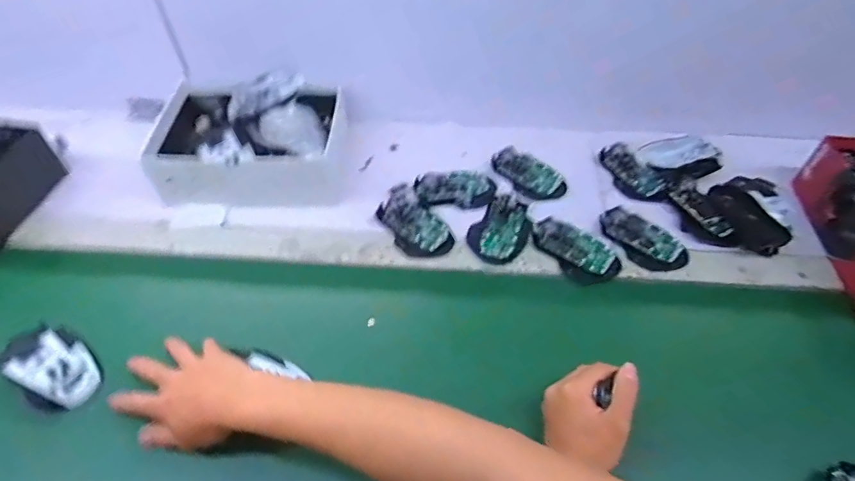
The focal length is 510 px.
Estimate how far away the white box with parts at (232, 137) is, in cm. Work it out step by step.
Edge pixels: (145, 144), (344, 143)
True span ≈ 28.4 cm
Apparent span = √((344 - 145)² + (144 - 143)²) = 199 px
Distance from the camera = focal length × true span / apparent span = 510 × 28.4 / 199 = 72.8 cm
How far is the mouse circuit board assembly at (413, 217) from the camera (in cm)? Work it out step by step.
Edge pixels: (389, 190), (447, 253)
True span ≈ 11.4 cm
Apparent span = √((447 - 389)² + (253 - 190)²) = 86 px
Distance from the camera = focal length × true span / apparent span = 510 × 11.4 / 86 = 67.6 cm
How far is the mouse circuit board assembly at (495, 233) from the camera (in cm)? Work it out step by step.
Edge pixels: (524, 203), (479, 258)
True span ≈ 9.4 cm
Apparent span = √((524 - 479)² + (258 - 203)²) = 71 px
Distance from the camera = focal length × true span / apparent span = 510 × 9.4 / 71 = 67.5 cm
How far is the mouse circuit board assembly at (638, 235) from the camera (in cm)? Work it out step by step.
Edge pixels: (599, 218), (685, 265)
True span ≈ 12.8 cm
Apparent span = √((685 - 599)² + (265 - 218)²) = 98 px
Distance from the camera = focal length × true span / apparent span = 510 × 12.8 / 98 = 66.6 cm
